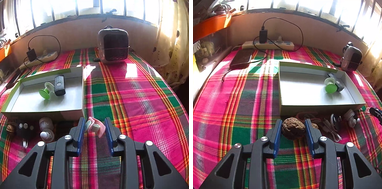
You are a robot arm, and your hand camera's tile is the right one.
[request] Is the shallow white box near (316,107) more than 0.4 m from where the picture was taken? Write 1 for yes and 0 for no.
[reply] 0
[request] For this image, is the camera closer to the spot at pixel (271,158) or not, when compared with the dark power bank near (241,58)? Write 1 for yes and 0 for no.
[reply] 1
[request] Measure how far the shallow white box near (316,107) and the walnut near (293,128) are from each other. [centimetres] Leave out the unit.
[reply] 7.6
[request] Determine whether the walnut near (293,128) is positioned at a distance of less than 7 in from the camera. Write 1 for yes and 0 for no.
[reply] 1
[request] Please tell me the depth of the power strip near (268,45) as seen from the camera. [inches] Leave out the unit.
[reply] 14.5
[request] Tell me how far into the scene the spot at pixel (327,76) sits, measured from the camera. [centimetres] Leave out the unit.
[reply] 28.6
